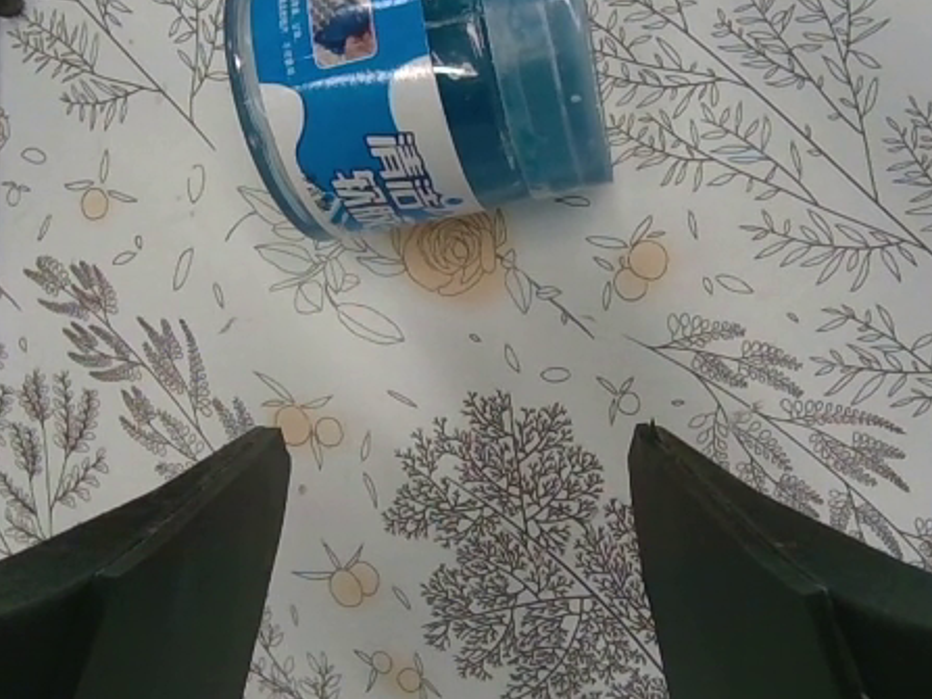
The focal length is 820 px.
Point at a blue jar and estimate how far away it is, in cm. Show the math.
Pixel: (409, 59)
Edge pixels: (234, 99), (586, 31)
Span in pixels = √((586 - 234)² + (99 - 31)²) = 359 px
Physical span ≈ 7.0 cm
Distance from the camera = focal length × physical span / span in pixels = 820 × 7.0 / 359 = 16.0 cm
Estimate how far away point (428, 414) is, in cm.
22.2
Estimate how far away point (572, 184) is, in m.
0.175
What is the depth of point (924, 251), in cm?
19.5
